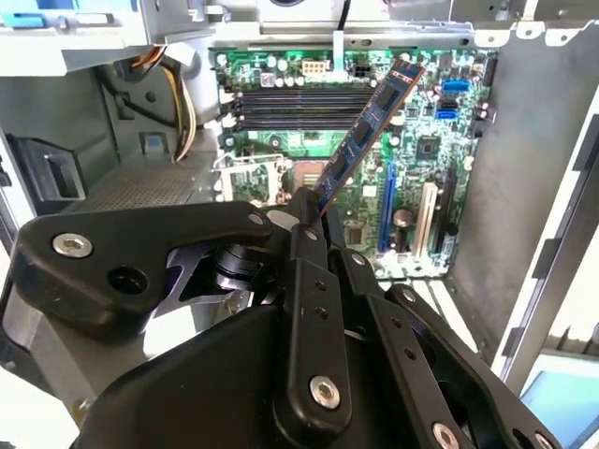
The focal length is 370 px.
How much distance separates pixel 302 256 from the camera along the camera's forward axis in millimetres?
104

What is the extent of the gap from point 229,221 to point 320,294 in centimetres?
3.3

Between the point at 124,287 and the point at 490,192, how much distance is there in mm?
346

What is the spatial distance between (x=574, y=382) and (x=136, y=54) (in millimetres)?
637

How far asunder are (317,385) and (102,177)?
31.7 centimetres

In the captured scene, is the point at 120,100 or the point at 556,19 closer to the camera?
the point at 556,19

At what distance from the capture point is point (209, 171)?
333mm

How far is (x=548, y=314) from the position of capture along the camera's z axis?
0.845 feet

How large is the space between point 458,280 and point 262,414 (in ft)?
1.32

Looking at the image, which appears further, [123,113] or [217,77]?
[123,113]

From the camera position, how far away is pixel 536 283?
0.811 feet

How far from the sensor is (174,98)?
33.5cm

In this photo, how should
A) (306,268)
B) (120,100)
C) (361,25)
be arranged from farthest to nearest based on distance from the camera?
(120,100)
(361,25)
(306,268)

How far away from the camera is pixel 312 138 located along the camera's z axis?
1.154ft

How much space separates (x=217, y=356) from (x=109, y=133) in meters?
0.35

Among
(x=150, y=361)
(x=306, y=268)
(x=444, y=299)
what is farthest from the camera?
(x=444, y=299)

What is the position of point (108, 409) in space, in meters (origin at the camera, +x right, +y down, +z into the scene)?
(-0.027, 0.026, 0.052)

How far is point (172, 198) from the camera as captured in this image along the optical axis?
0.908 ft

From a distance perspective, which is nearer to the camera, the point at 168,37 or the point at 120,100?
the point at 168,37

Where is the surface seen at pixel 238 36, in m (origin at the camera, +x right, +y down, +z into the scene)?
(-0.052, -0.160, 0.315)

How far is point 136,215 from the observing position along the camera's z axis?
85 mm

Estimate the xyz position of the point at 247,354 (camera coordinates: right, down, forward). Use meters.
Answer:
(-0.010, 0.025, 0.071)

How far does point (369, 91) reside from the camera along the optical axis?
32.6 cm
